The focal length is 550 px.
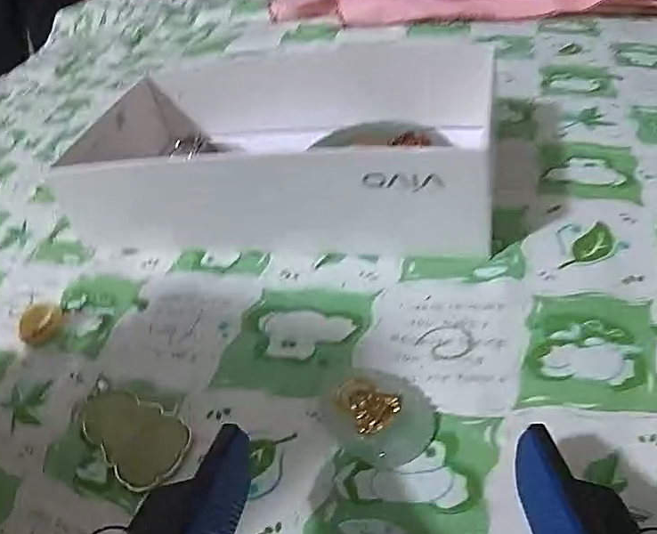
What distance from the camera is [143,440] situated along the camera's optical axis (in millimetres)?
157

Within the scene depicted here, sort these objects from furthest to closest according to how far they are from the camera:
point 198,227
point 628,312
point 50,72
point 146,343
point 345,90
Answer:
point 50,72, point 345,90, point 198,227, point 146,343, point 628,312

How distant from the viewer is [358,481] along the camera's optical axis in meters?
0.134

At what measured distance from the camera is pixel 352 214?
0.617ft

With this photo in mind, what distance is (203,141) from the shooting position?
0.296m

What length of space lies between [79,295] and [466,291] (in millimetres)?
157

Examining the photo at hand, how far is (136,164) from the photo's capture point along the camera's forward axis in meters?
0.197

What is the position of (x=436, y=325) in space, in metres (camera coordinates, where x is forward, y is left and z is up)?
(0.167, -0.033, -0.018)

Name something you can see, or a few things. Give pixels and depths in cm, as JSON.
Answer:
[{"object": "gourd-shaped jade pendant", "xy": [137, 431], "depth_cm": 16.0}, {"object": "gold charm", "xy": [383, 410], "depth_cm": 14.7}]

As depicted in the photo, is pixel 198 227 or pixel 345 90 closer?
pixel 198 227

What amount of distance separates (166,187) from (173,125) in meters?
0.108

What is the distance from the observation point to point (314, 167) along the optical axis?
0.178 metres

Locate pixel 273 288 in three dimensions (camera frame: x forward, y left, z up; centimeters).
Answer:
(19.6, 2.0, -0.8)

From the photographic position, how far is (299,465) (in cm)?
14.2

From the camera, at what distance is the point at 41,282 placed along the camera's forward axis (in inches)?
9.08

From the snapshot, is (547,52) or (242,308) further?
(547,52)

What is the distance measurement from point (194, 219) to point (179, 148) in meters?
0.100

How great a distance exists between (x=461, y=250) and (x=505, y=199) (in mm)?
36
